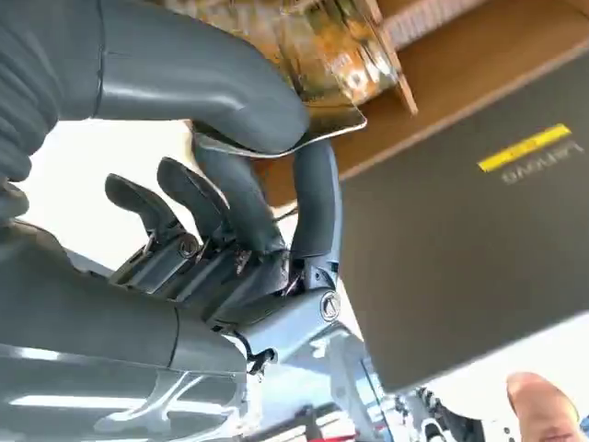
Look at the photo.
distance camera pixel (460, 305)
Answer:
254 mm.
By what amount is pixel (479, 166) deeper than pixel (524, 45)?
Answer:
121 mm.
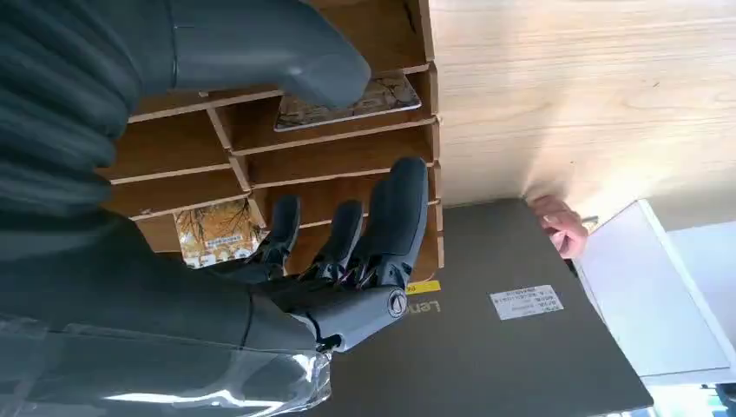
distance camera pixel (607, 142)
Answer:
383 mm.
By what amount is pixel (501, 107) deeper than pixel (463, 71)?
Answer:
42 mm.
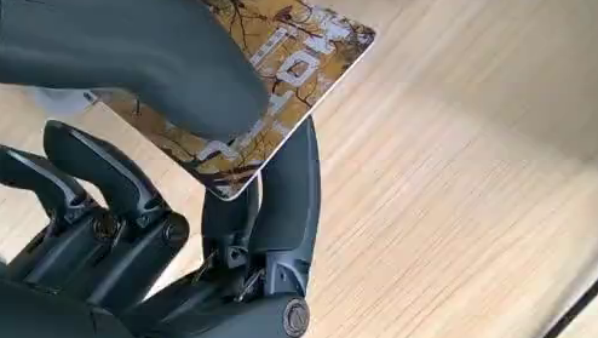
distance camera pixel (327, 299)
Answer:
272 mm.
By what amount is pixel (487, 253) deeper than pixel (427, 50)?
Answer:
39 mm.
